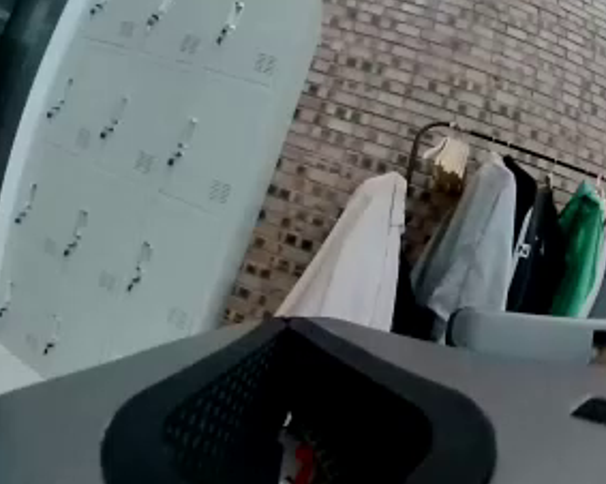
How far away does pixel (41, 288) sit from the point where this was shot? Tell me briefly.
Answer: About 1110 mm.
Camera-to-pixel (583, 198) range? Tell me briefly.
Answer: 1096 mm, roughly.
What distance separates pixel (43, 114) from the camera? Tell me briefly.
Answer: Roughly 1002 mm.
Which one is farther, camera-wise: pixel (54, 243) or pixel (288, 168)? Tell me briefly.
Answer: Farther: pixel (288, 168)
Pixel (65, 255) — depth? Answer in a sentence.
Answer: The camera is 1083 mm from pixel (65, 255).
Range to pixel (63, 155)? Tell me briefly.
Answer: 1025 mm, roughly.
